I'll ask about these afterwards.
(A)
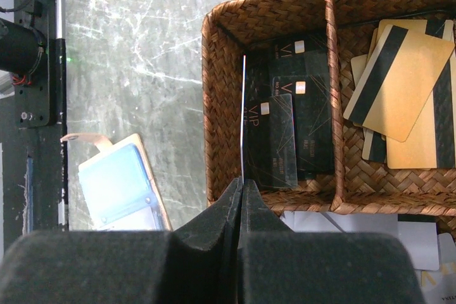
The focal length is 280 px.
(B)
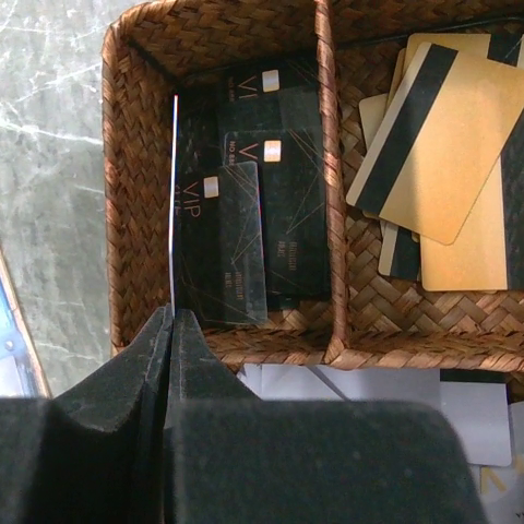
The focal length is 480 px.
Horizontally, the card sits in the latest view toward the right.
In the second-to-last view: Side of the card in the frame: right.
